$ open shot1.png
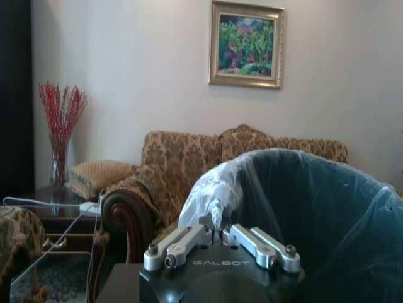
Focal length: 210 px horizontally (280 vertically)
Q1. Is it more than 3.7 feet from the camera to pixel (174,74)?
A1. yep

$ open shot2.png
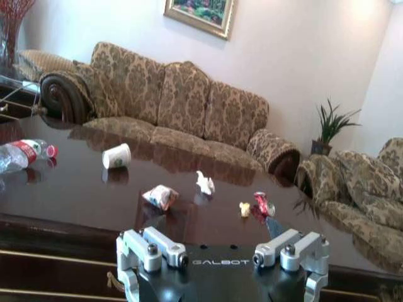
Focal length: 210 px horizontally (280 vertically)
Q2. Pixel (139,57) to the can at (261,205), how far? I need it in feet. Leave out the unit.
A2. 6.1

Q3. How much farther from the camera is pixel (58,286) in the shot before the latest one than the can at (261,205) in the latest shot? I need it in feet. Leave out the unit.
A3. 2.0

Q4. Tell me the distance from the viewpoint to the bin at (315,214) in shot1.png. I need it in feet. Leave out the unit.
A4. 0.8

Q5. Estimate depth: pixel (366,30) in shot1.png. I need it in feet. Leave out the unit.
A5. 7.8

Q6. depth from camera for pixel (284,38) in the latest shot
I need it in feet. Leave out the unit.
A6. 8.8

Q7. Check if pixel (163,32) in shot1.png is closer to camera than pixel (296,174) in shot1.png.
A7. nope

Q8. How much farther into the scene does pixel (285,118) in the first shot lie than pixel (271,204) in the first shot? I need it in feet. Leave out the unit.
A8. 6.8

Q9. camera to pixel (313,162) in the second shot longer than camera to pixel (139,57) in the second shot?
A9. nope

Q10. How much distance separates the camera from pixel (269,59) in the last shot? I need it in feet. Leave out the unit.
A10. 8.9

